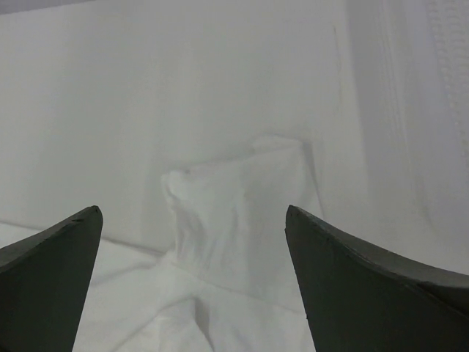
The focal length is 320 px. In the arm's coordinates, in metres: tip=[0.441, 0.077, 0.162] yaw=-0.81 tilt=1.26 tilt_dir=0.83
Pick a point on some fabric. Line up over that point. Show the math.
Fabric: at (230, 197)
Where the gripper would land: (229, 254)
Offset right in the image ≈ 0.004 m
Offset up in the image ≈ 0.053 m
Image right, in the arm's axes = (cos(yaw), sin(yaw)) = (cos(-0.81), sin(-0.81)) = (0.689, -0.724)
Image up, in the arm's axes = (-sin(yaw), cos(yaw)) = (0.724, 0.689)
Move = offset right · image right + offset up · image up = 0.004 · (0.689, -0.724) + 0.053 · (0.724, 0.689) = (0.041, 0.034) m
New position = tip + move = (0.441, 0.077) + (0.041, 0.034) = (0.482, 0.111) m
Distance to move = √(0.041² + 0.034²) = 0.053 m
Lined up already (within 0.02 m)? 0.053 ≥ 0.02, so no
